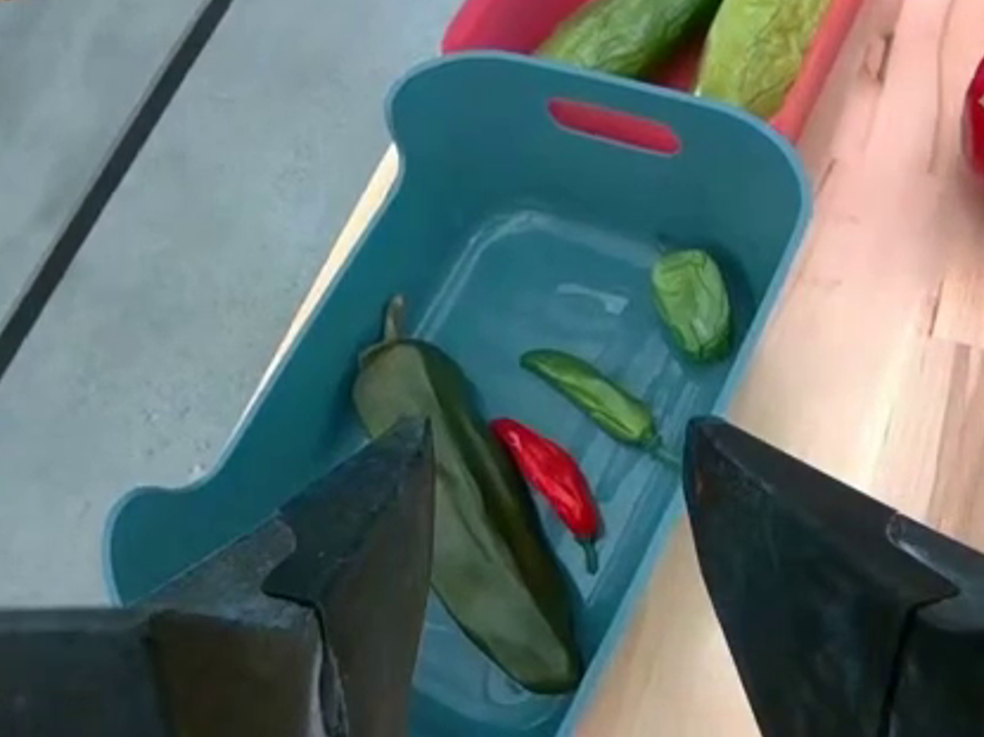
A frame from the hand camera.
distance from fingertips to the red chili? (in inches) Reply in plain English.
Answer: Straight-line range from the fingertips to the red chili: 6.0 inches.
